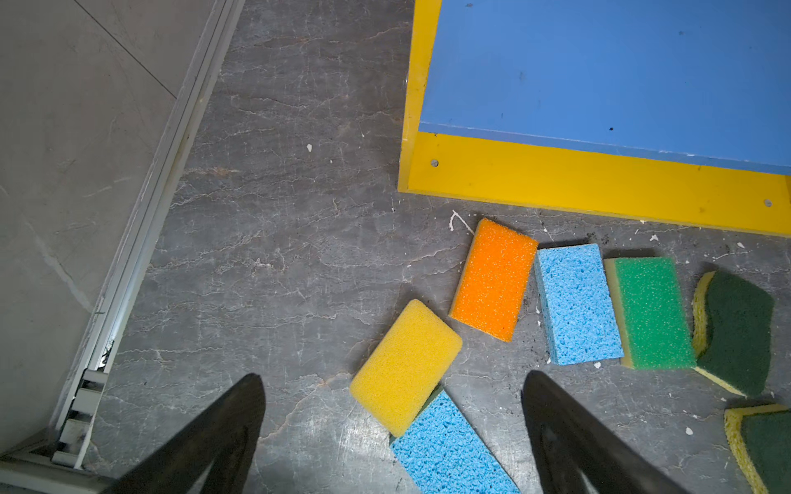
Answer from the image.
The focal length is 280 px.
### Moving the gripper 10 cm ahead, are its fingertips left short of the orange sponge at (490, 292)?
Yes

### In the photo, is the bright green sponge at (641, 278) right or left of the thick yellow sponge at (396, 379)?
Right

### Determine whether the gripper lies to the right or left of the orange sponge at (490, 292) in image coordinates.
Left

### Assuming the bright green sponge at (641, 278) stays put, should the thick yellow sponge at (396, 379) be carried down or up in the picture to reach it?
Up

### To get to the orange sponge at (490, 292), what vertical direction in the photo does the thick yellow sponge at (396, 379) need to move in?
Up

